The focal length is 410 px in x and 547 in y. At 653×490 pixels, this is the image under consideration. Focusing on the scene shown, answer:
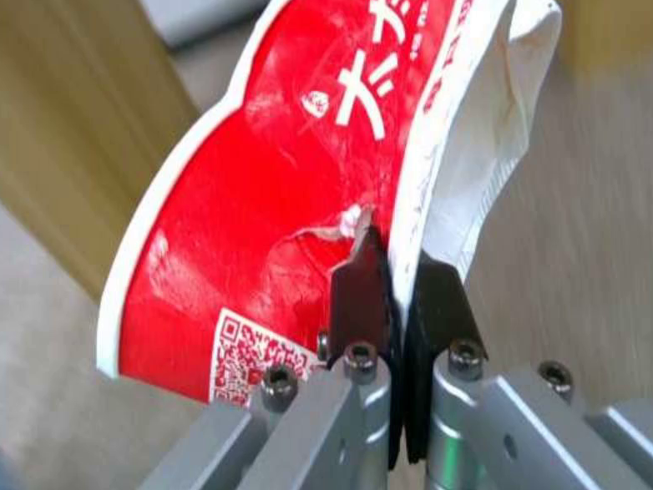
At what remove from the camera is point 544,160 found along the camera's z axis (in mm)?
412

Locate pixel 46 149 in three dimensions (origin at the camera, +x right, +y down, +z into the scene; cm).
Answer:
(-33.4, -8.6, 50.8)

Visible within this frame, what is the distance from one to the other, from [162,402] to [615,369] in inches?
16.99

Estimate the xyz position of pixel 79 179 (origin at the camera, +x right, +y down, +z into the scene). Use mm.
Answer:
(-317, -63, 545)

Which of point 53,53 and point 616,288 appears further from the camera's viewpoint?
point 53,53

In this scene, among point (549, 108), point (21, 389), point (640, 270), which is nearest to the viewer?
point (640, 270)

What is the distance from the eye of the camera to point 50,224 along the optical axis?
0.496 m

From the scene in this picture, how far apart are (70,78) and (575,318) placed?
24.70 inches

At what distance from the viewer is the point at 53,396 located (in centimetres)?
52.6

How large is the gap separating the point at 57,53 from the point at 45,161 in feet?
0.396

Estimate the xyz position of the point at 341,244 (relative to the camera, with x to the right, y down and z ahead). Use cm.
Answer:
(0.6, -0.1, 15.4)

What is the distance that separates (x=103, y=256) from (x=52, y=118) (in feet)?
0.455

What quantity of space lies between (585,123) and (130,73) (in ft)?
2.133

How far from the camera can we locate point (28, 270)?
2.434 feet

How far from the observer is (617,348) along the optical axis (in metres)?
0.298

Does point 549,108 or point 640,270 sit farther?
point 549,108

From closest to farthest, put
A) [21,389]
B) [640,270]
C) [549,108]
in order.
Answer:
[640,270]
[549,108]
[21,389]

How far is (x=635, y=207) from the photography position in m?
0.347

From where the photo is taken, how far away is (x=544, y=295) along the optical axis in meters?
0.342

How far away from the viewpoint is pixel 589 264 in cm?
33.8

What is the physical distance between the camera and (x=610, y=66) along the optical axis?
0.440 m

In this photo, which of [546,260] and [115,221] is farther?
[115,221]

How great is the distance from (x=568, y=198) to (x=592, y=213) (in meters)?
0.025
